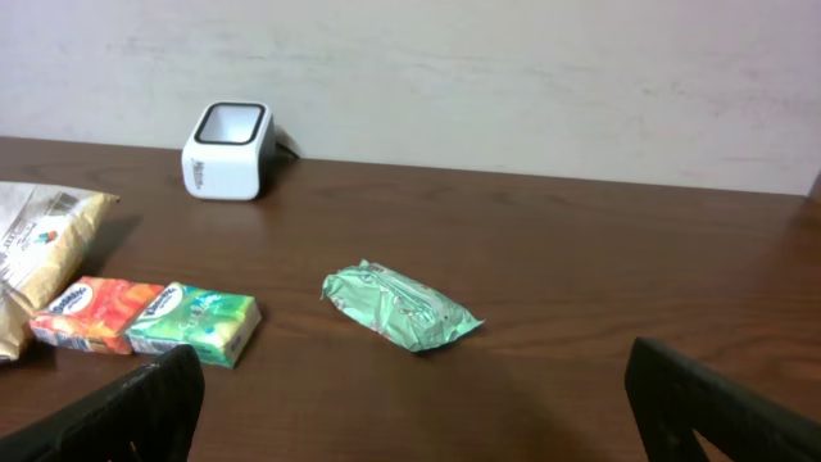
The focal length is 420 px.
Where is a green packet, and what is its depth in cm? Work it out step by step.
Pixel: (394, 306)
Endpoints: (332, 275), (457, 337)
Span in the image = √((457 − 332)² + (337 − 275)²) = 140 px
Real span ≈ 10.8 cm
Depth = focal length × real span / span in the image = 420 × 10.8 / 140 = 32.4 cm
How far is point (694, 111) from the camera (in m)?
0.531
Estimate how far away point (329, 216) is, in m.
0.474
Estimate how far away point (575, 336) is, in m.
0.330
